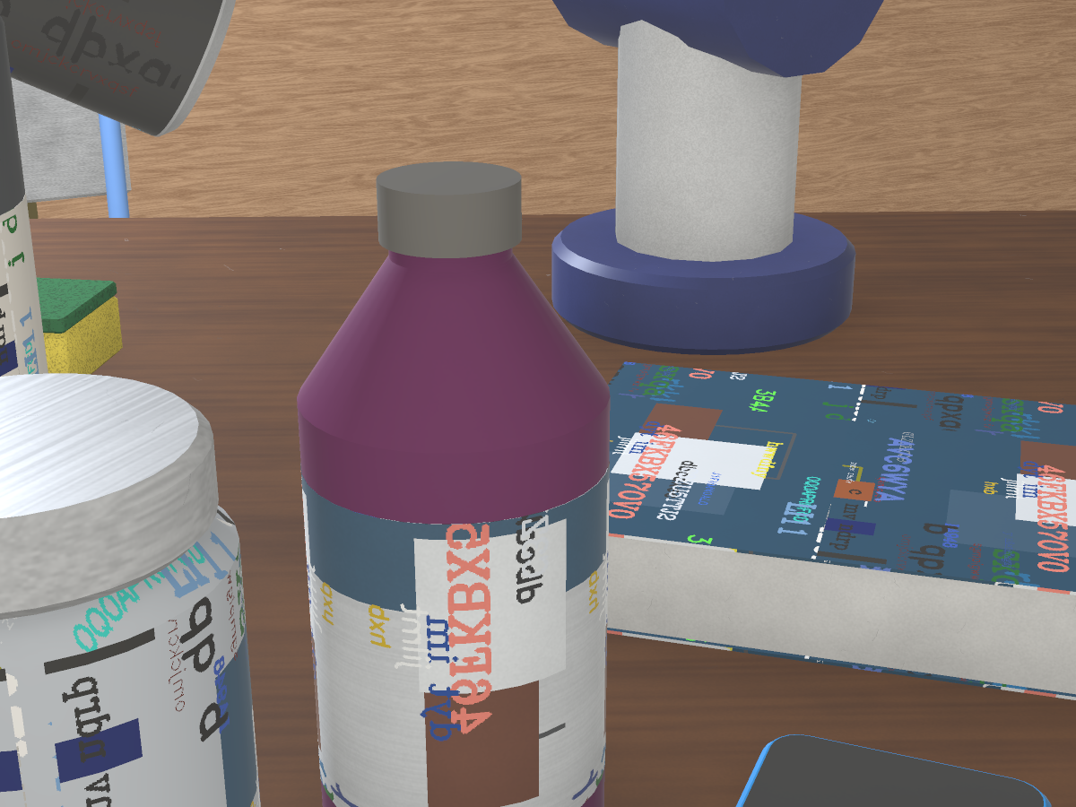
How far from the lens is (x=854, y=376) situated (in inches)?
26.08

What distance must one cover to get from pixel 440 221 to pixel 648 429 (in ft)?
0.72

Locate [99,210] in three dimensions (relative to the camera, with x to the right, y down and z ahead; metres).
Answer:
(-0.918, -0.404, 3.297)

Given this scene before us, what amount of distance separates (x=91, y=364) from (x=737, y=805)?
38.9 cm

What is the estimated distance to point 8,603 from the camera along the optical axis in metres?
0.21

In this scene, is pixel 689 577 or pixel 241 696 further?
pixel 689 577

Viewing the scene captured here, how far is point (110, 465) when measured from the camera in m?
0.23

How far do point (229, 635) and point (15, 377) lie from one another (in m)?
0.06

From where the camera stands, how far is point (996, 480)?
0.48 meters

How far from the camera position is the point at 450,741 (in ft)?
1.10

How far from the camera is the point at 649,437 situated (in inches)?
20.32

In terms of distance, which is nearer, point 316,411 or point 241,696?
point 241,696

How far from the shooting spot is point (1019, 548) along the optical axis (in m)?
0.44

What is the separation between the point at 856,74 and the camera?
395.2 cm

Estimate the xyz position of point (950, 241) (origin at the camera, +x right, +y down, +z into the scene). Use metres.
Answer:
(0.225, -0.088, 0.857)

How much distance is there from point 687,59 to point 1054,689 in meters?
0.34

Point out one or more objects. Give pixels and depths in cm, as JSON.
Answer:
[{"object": "bottle", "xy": [456, 518], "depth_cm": 31.6}]

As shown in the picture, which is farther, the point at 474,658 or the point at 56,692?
the point at 474,658
